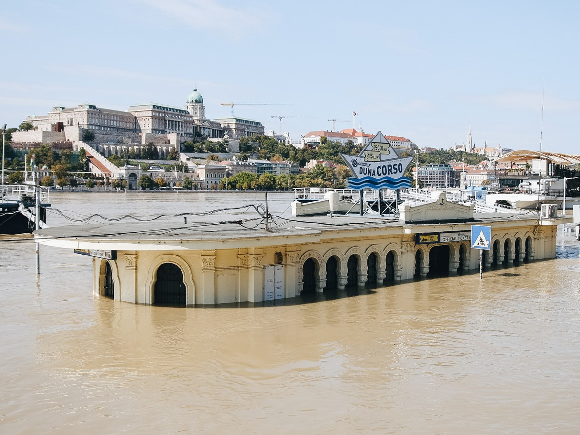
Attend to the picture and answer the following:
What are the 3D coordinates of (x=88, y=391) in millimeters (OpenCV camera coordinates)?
(-5214, 4540, 15814)

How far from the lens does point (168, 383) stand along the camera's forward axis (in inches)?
650

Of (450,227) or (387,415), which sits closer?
(387,415)

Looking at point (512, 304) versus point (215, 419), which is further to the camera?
point (512, 304)

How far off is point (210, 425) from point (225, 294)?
36.4 ft

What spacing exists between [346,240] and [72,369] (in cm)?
1507

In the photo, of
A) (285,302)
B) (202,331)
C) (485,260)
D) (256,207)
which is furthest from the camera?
(485,260)

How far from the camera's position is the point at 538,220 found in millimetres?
41075

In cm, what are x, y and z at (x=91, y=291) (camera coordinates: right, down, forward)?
(-955, 358, 2930)

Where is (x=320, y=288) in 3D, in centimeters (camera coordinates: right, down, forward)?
(147, 335, 2816)

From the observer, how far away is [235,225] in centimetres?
3099

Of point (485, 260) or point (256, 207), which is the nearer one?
point (256, 207)

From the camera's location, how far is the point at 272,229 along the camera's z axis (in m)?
27.1

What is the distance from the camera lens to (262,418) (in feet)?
46.3

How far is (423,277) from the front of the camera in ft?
110

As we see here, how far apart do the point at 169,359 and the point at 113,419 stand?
4387 mm

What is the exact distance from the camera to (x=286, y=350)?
19.5 metres

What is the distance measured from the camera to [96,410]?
47.9 feet

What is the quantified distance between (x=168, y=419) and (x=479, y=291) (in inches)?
800

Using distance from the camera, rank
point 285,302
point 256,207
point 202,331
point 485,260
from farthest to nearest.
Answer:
point 485,260 > point 256,207 > point 285,302 > point 202,331

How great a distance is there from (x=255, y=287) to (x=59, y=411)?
37.1ft

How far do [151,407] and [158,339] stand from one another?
5.67 meters

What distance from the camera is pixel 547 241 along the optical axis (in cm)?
4255
